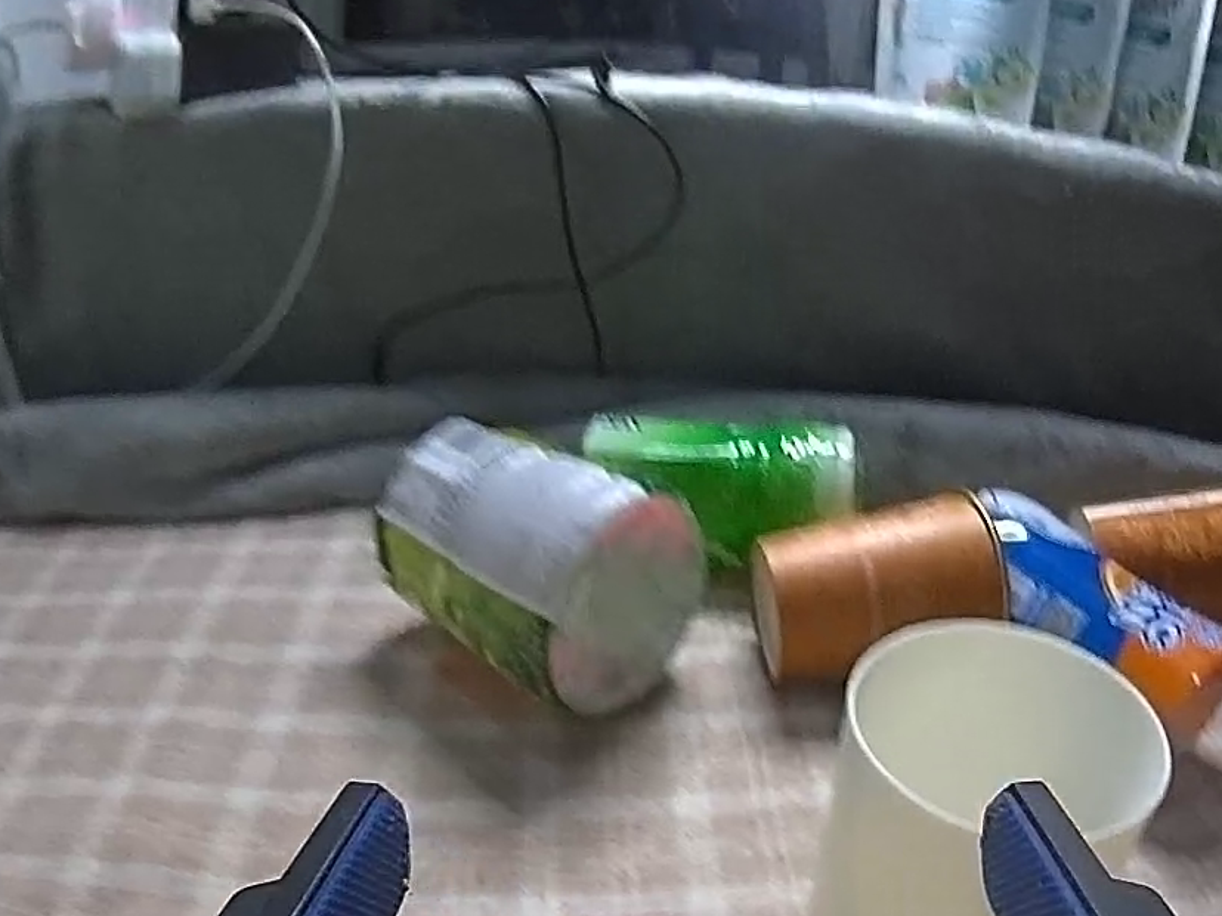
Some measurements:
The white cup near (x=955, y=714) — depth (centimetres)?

Roughly 22.1 cm.

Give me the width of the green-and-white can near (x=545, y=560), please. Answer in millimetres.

Roughly 72 mm.

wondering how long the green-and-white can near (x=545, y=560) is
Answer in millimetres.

Roughly 118 mm.

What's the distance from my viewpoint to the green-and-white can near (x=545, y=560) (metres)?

Roughly 0.274 m.

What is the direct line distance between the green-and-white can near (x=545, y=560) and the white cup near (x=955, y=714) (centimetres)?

Roughly 12.9 cm.

